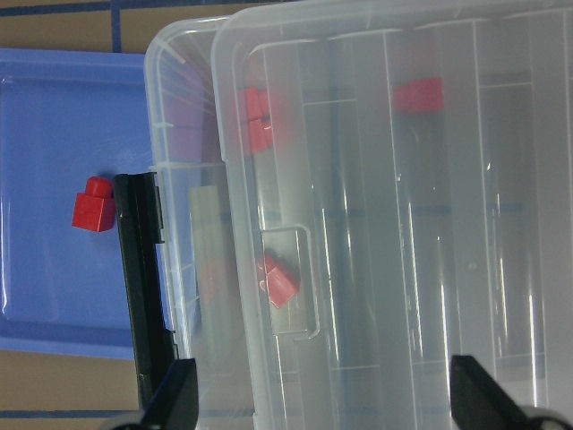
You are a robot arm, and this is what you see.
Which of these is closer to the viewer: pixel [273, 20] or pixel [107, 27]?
Pixel [273, 20] is closest.

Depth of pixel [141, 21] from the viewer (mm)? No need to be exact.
I'd estimate 454 mm.

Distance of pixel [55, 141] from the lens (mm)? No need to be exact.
Its depth is about 469 mm.

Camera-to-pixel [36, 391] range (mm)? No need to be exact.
That's 504 mm.

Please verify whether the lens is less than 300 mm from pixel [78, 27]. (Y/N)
N.

